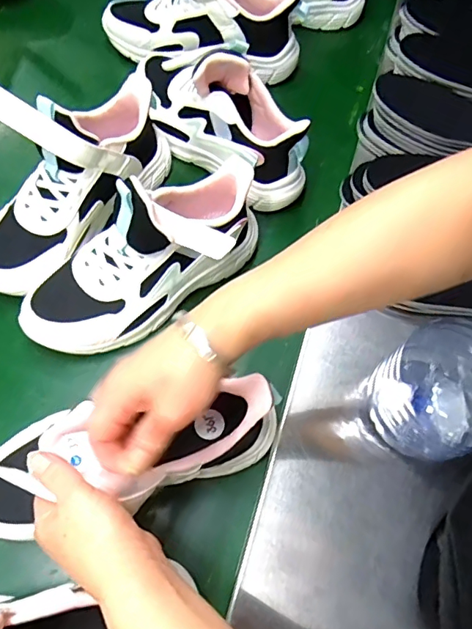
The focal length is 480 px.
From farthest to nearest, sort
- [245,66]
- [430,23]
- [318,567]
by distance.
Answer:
1. [430,23]
2. [245,66]
3. [318,567]

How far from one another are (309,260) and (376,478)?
9.30 inches

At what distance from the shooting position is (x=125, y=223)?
0.424 metres

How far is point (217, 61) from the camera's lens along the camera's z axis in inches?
19.42

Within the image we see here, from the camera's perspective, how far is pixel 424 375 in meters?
0.476

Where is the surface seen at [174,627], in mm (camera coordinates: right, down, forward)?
(-32, 161, 250)

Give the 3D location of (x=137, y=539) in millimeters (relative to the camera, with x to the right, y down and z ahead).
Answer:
(-59, 134, 290)

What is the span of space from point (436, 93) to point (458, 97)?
0.026m

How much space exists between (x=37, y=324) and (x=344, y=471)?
0.310 meters

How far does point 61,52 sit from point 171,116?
0.220 metres

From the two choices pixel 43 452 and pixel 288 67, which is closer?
pixel 43 452

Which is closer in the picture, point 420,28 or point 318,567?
point 318,567

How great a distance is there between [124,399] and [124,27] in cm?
55.6

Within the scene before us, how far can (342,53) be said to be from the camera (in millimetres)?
735

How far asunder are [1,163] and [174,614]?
51.3 cm

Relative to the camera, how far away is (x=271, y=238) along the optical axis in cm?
55.8

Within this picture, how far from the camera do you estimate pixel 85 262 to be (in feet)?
1.499

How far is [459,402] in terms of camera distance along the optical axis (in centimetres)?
45.1

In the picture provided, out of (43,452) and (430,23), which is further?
(430,23)

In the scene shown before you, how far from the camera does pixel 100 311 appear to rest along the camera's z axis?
1.481ft

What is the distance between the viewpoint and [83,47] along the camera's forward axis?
663mm

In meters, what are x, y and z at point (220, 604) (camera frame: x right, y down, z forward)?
(-0.014, 0.264, 0.441)

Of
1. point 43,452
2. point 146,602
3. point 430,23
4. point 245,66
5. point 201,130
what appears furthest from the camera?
point 430,23
